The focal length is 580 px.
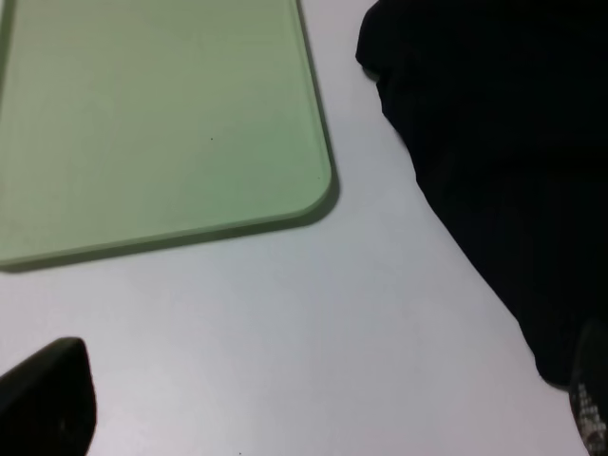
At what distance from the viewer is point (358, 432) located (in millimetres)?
336

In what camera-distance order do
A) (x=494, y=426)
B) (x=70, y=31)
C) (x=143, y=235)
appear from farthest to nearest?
(x=70, y=31)
(x=143, y=235)
(x=494, y=426)

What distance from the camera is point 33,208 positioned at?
16.98 inches

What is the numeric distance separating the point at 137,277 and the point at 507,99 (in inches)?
11.62

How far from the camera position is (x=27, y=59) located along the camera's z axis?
0.513 metres

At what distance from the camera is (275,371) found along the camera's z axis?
0.357m

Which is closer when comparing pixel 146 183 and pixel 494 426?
pixel 494 426

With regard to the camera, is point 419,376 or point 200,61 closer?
point 419,376

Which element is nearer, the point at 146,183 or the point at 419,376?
the point at 419,376

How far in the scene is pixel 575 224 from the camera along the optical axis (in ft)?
1.241

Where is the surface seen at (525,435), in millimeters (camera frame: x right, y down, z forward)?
(125, 119, 329)

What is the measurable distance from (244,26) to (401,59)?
153mm

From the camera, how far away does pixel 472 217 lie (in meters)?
0.392

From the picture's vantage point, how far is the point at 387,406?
1.122 ft

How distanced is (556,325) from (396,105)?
0.620 feet

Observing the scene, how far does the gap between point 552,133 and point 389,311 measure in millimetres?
172

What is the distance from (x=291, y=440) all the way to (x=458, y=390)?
10.2 cm

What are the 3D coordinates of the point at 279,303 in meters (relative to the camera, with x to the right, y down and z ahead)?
(-0.015, 0.052, 0.380)

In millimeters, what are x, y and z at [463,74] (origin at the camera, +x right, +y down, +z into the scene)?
(120, -113, 438)

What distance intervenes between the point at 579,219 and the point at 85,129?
37.1cm

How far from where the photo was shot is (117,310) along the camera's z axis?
387mm

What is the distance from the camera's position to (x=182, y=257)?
0.404 meters

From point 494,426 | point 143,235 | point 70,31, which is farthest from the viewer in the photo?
point 70,31
